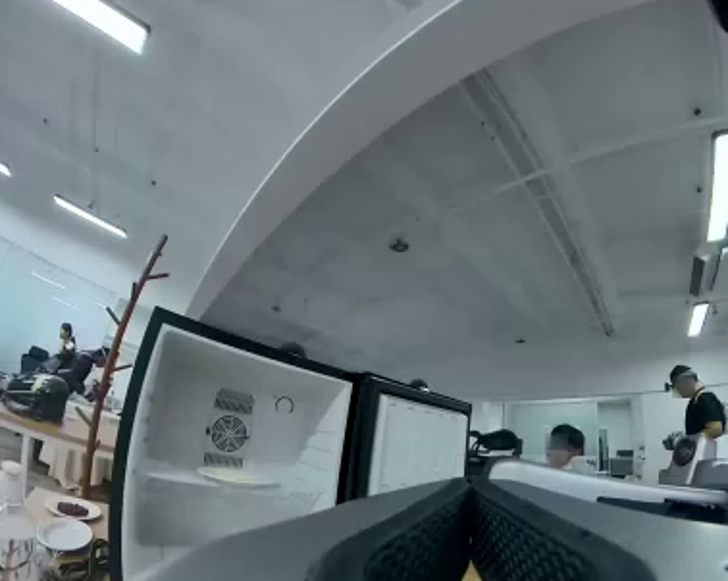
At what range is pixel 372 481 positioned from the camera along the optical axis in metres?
0.508

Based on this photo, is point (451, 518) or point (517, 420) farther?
point (517, 420)

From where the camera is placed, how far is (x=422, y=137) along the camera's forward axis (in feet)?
7.679

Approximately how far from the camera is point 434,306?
14.772 feet

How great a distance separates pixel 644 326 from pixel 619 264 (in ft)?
7.227

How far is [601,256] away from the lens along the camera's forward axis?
2.689 meters

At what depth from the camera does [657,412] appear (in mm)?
3063

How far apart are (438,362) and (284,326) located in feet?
10.186

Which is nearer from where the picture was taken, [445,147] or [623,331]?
[445,147]

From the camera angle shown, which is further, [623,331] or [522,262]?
[623,331]

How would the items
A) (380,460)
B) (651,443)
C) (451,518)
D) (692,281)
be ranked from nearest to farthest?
(451,518), (380,460), (692,281), (651,443)

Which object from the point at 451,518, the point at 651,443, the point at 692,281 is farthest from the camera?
the point at 651,443

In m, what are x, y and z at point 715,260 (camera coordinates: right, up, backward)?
(3.150, 0.477, -1.457)

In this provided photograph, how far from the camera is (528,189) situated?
7.498ft

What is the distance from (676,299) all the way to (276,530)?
5.232 metres

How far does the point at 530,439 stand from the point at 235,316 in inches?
237.79

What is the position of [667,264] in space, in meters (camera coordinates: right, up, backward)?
(3.597, 0.511, -2.331)

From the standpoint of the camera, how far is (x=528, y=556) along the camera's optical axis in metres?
0.051

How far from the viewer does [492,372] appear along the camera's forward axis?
4.991 metres

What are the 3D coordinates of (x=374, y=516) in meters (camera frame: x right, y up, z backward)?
(-0.001, -0.066, -0.071)

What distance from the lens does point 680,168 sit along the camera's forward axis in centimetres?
148.6

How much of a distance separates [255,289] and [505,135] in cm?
428.0

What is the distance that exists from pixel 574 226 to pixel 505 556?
3301mm
